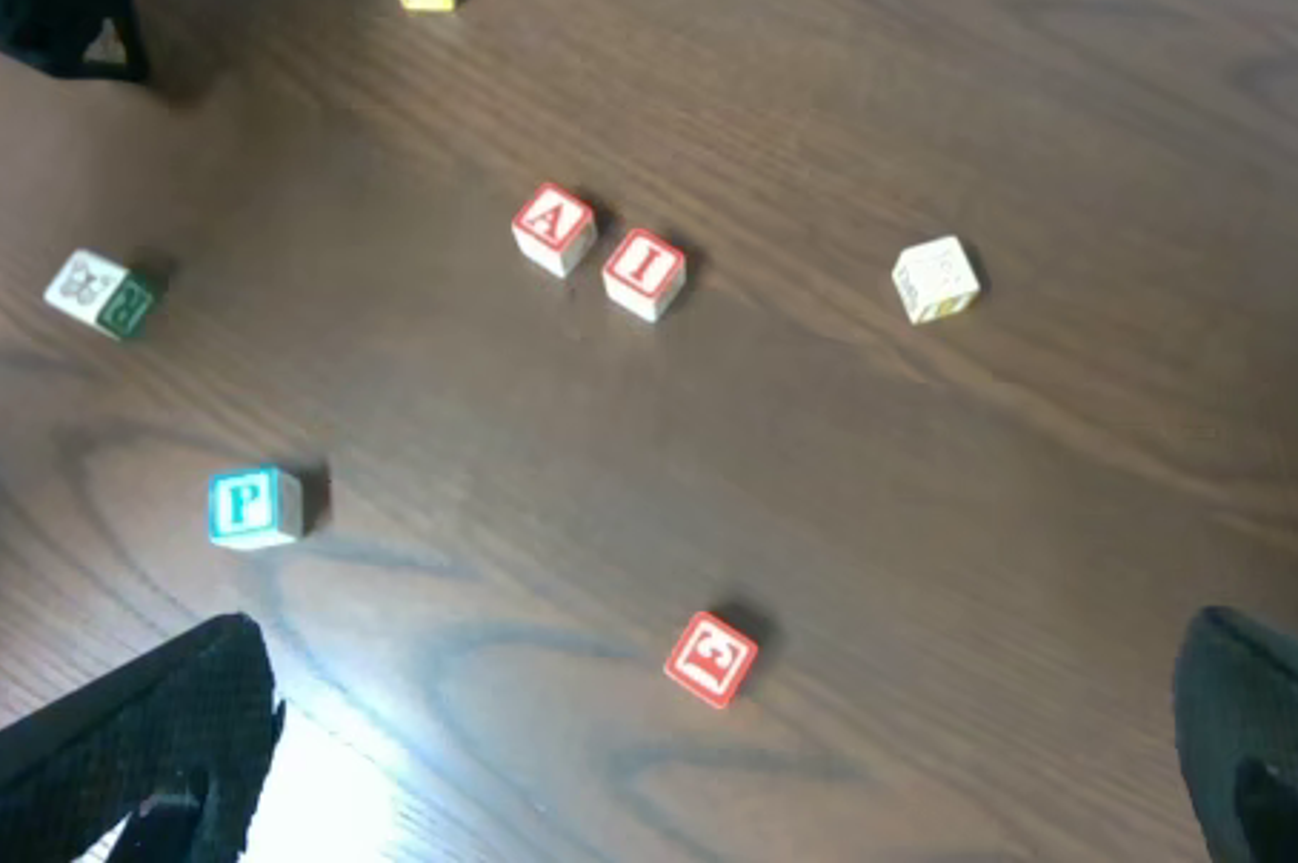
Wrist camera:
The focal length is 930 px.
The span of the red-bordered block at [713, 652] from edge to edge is 3.0 cm.
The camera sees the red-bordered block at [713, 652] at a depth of 39.5 cm.
